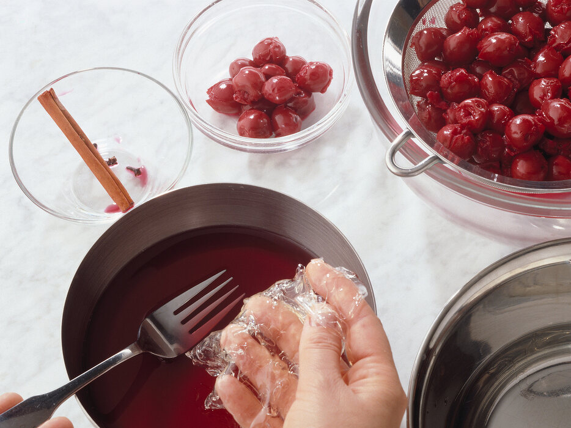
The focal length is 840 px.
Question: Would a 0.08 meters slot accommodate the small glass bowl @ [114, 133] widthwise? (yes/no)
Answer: no

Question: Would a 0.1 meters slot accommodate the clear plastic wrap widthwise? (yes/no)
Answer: yes

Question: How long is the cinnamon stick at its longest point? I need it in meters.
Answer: 0.087 meters

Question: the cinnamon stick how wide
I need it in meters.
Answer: 0.010 meters

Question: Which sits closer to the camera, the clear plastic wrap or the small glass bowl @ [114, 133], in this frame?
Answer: the clear plastic wrap

